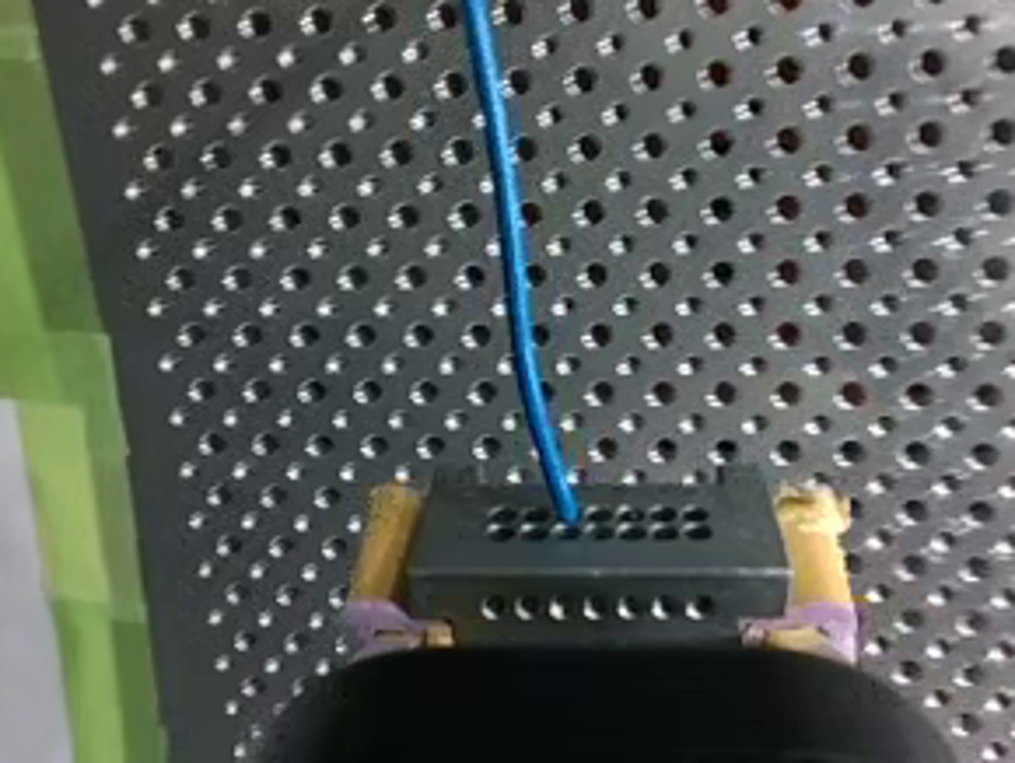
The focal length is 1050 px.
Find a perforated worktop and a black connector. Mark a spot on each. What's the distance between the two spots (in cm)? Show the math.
Perforated worktop: at (978, 274), depth ≈ 31.7 cm
Black connector: at (596, 582), depth ≈ 11.6 cm
Difference across the image ≈ 12.7 cm
Depth difference = 31.7 − 11.6 = 20.1 cm
Total distance = √(difference across the image² + depth difference²) = √(12.7² + 20.1²) = 23.8 cm
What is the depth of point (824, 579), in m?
0.12
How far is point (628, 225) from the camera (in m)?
0.33
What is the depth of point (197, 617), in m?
0.40
